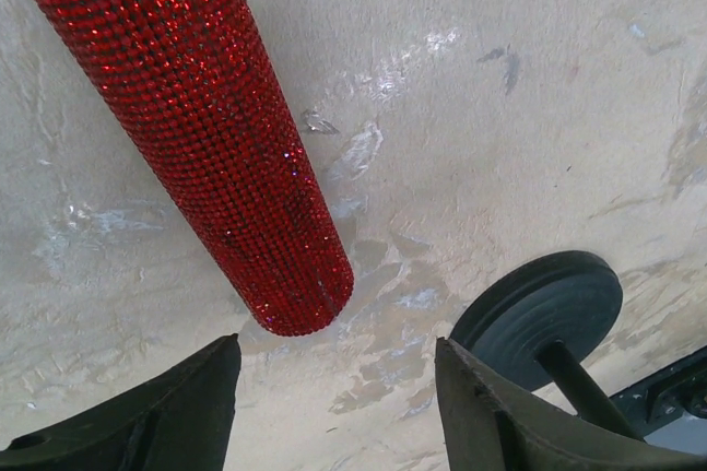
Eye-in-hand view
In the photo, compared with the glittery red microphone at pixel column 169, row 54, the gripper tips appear lower.
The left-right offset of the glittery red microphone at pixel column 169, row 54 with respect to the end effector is 0.03 meters left.
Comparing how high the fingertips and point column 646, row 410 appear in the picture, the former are higher.
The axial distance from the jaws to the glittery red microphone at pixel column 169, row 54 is 0.01 meters.
